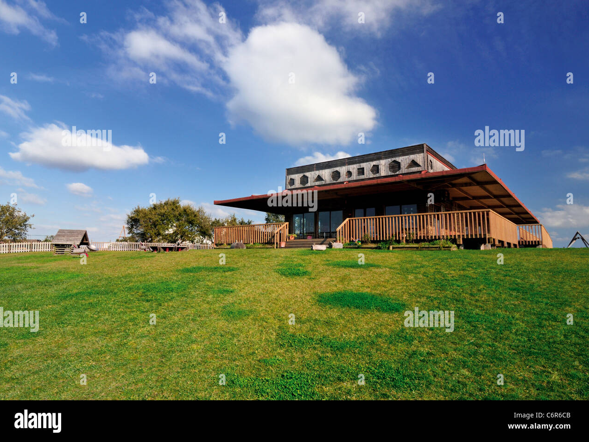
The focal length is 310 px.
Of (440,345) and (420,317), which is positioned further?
(420,317)

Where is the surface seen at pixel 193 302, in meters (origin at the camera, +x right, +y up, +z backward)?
(-2.46, -2.00, -7.68)

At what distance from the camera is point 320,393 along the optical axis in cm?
422

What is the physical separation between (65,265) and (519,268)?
17.7 metres

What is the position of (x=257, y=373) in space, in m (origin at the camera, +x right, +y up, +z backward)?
(-0.55, -2.28, -4.69)

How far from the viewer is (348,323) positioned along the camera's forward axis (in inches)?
247

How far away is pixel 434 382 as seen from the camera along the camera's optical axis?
14.3ft

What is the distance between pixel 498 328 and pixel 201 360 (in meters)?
5.28

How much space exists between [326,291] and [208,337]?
3.48m

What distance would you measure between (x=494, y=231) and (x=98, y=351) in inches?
668

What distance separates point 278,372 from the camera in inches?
185

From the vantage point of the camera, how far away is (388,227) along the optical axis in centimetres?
1769

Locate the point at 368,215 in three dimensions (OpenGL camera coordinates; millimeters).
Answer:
(5565, 411, -23756)

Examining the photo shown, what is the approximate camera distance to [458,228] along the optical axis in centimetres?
1692

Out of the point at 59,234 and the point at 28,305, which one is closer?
the point at 28,305

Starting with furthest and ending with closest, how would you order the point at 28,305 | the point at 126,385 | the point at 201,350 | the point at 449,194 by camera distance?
the point at 449,194 > the point at 28,305 > the point at 201,350 > the point at 126,385

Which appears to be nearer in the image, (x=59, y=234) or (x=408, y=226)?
(x=408, y=226)

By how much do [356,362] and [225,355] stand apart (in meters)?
2.13

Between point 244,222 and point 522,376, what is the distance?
178 ft

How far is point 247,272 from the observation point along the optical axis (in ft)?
34.5

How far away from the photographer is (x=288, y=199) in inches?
996

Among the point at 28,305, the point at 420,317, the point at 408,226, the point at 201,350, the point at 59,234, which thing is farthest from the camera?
the point at 59,234

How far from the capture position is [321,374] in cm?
462
